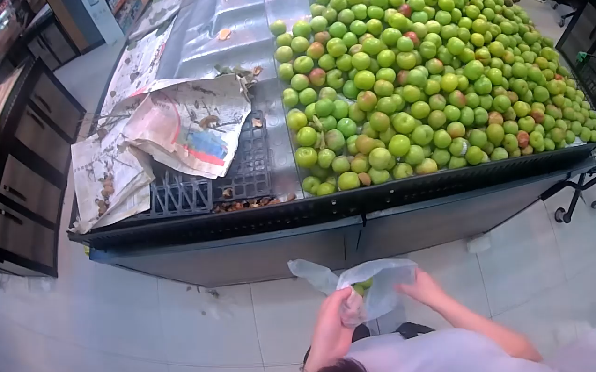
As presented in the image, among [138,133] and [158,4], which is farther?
[158,4]

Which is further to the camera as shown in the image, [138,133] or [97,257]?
[97,257]

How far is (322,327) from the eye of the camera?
0.357 metres

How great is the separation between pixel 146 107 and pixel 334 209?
0.488 meters

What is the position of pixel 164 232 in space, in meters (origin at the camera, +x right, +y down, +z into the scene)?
(-0.303, 0.103, 0.593)

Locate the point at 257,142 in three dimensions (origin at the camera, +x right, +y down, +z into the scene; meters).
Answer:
(-0.089, -0.094, 0.621)

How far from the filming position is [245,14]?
2.015 ft

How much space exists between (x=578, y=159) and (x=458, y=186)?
1.385 ft

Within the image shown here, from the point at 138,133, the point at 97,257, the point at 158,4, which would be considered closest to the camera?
the point at 138,133

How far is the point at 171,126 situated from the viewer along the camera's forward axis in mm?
587

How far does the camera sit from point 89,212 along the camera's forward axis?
0.596 metres

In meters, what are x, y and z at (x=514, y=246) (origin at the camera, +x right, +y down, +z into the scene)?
(1.096, 0.334, 1.156)

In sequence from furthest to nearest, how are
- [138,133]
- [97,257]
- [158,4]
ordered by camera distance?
1. [158,4]
2. [97,257]
3. [138,133]

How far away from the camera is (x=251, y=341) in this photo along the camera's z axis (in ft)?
4.143

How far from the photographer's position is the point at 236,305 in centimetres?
136.0

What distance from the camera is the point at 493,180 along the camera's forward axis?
585mm

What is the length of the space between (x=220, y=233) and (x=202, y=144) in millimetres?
205

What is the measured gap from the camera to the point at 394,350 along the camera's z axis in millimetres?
267

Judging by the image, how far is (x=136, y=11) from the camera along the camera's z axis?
7.575 ft

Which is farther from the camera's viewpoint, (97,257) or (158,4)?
(158,4)

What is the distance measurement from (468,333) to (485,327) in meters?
0.144

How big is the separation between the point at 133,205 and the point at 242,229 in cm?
27.4

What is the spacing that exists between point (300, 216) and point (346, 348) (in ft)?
1.027
